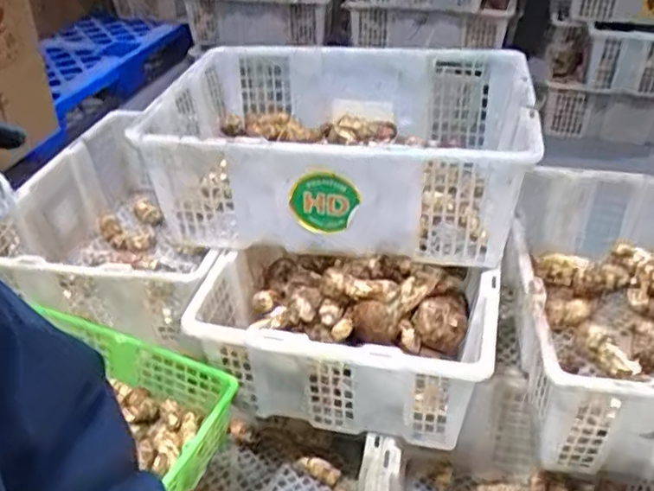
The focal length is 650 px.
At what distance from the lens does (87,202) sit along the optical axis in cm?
108.2

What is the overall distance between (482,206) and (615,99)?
3.163 feet

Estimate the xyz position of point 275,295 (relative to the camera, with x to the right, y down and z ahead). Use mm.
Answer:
(-70, 67, 886)

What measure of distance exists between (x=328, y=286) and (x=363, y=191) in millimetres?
138

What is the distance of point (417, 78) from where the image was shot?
35.92 inches

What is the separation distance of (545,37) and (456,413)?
1748 millimetres

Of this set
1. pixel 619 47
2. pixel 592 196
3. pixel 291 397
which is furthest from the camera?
pixel 619 47

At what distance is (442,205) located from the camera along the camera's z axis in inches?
29.25

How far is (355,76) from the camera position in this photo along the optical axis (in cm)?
95.1

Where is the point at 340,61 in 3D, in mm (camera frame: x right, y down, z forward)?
(20, -268, 953)

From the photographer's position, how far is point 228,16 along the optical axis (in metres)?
1.704

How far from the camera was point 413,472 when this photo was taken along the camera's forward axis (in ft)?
3.121

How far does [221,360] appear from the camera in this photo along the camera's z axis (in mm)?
760

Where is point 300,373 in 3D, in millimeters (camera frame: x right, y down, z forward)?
(-30, 145, 740)

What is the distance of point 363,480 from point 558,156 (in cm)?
128.5

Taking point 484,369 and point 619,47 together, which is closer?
point 484,369

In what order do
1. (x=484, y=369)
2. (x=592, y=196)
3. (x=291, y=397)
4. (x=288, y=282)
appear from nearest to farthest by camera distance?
1. (x=484, y=369)
2. (x=291, y=397)
3. (x=288, y=282)
4. (x=592, y=196)

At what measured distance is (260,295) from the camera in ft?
2.821

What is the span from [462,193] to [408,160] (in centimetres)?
7.9

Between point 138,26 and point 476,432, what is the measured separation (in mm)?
1609

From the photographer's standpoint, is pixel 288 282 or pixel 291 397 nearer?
pixel 291 397

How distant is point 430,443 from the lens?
0.773 metres
